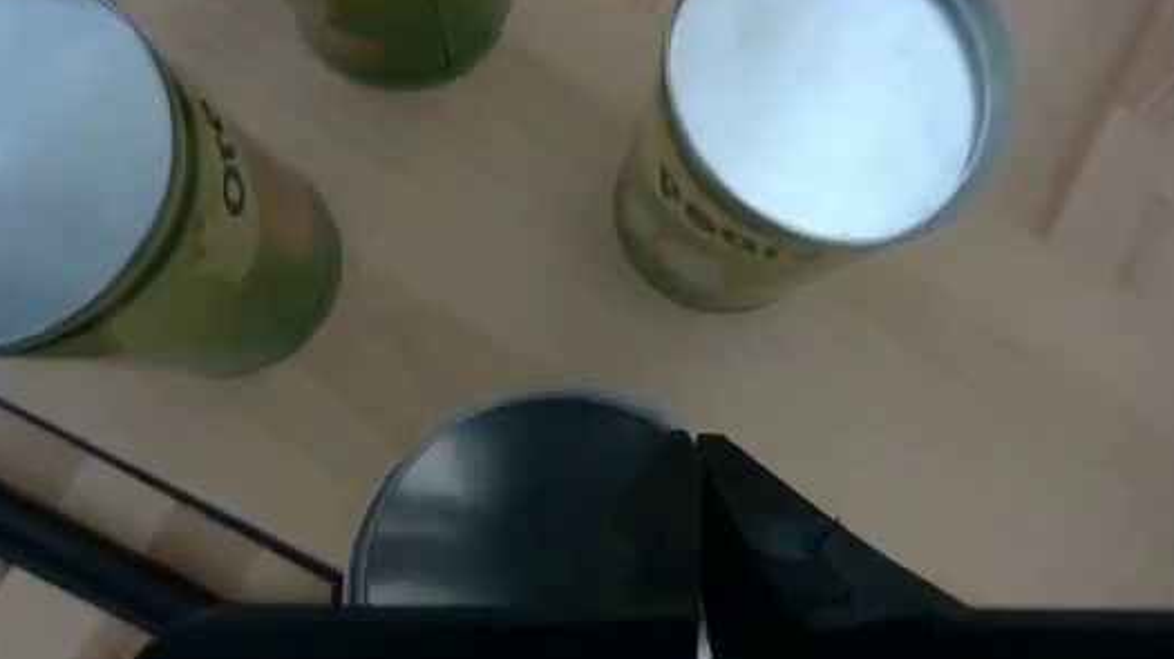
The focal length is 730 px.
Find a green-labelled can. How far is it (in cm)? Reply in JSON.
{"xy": [399, 5], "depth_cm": 17.7}
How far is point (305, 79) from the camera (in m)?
0.215
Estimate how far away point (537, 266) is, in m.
0.220
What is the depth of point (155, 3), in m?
0.208
